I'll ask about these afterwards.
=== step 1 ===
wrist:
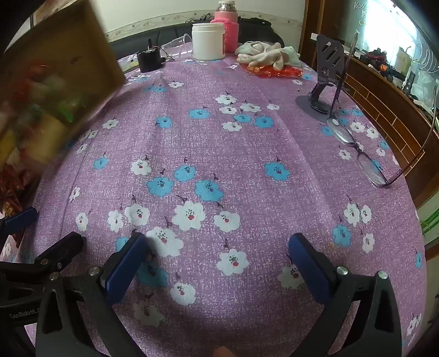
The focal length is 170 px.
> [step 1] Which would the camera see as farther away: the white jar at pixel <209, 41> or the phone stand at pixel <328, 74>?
the white jar
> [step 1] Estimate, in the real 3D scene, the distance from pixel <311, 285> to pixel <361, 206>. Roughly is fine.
roughly 12 cm
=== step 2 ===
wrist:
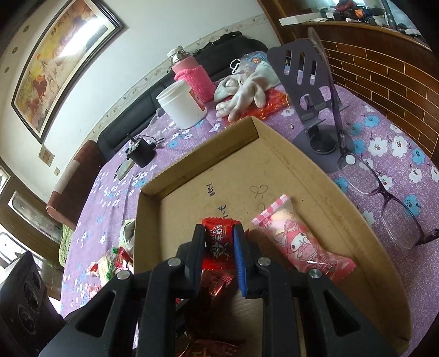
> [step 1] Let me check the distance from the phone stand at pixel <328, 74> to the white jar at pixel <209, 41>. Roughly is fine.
roughly 30 cm
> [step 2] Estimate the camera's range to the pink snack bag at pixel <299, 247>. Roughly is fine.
roughly 11 cm
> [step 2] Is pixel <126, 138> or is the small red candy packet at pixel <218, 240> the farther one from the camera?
pixel <126, 138>
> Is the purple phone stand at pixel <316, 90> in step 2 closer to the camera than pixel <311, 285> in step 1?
no
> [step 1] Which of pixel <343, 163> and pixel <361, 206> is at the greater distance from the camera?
pixel <343, 163>
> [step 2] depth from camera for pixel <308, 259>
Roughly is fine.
roughly 10 cm
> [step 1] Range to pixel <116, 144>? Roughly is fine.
roughly 17 cm
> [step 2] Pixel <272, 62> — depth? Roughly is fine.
roughly 11 cm
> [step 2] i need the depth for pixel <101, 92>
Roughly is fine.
roughly 124 cm
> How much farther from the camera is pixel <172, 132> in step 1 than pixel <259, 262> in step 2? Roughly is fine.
10 cm
